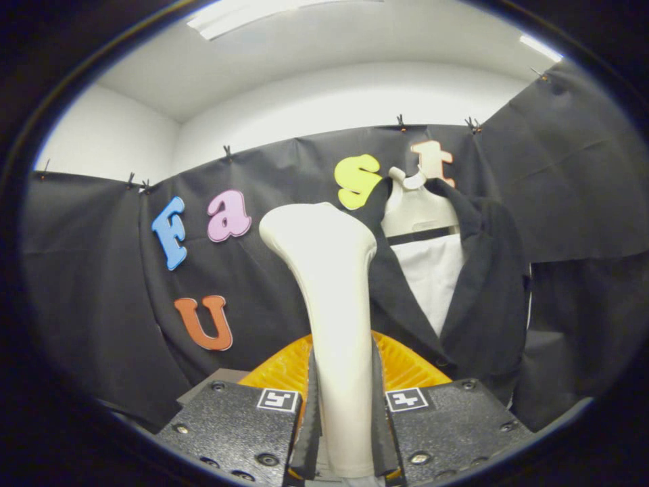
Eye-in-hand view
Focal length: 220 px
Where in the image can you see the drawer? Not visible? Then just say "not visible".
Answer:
not visible
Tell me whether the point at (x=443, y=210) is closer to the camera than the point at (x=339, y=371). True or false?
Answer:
False.
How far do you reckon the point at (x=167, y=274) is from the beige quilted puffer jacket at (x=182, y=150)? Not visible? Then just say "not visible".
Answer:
not visible
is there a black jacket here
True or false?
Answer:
True.
